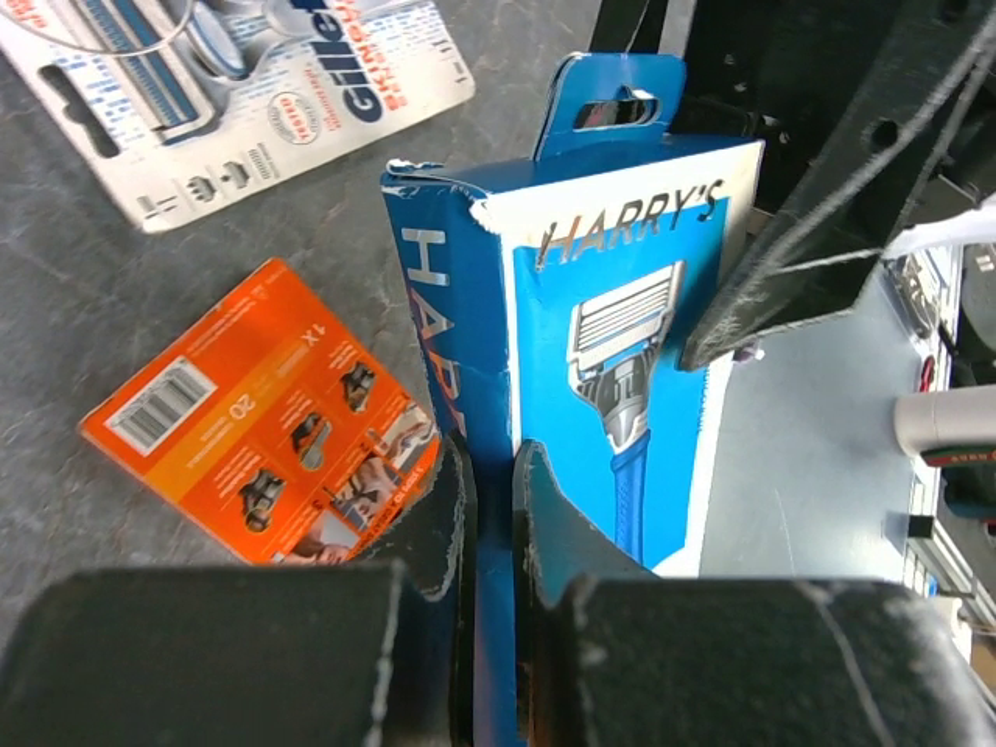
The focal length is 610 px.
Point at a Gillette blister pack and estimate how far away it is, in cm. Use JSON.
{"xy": [268, 89], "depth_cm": 26.6}
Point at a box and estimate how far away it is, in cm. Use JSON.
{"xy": [268, 427], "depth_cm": 24.6}
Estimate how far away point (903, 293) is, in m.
0.770
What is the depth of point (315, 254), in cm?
29.4
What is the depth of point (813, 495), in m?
0.571
